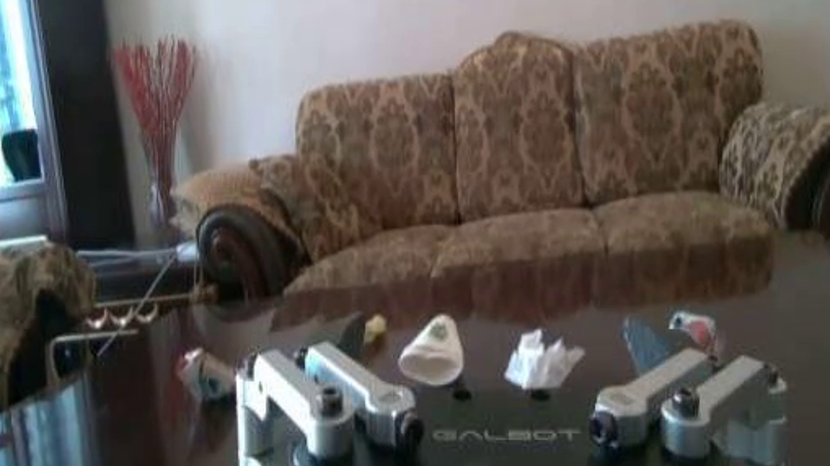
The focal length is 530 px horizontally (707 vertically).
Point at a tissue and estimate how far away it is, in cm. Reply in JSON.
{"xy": [534, 367], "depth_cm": 73.9}
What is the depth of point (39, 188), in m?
2.545
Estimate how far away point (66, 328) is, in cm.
151.7
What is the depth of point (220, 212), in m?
1.864
